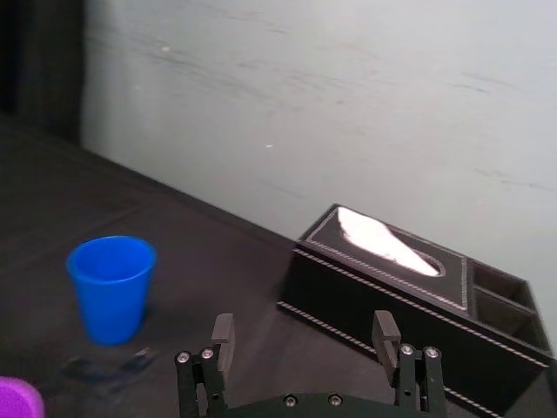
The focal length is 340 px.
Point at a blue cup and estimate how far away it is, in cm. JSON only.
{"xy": [111, 286], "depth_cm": 26.3}
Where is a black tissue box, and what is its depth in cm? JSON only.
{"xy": [409, 308], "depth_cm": 31.7}
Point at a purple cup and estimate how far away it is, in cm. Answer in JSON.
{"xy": [17, 401], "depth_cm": 18.6}
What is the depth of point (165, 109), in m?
0.868
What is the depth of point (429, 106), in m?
0.610
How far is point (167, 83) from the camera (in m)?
0.840
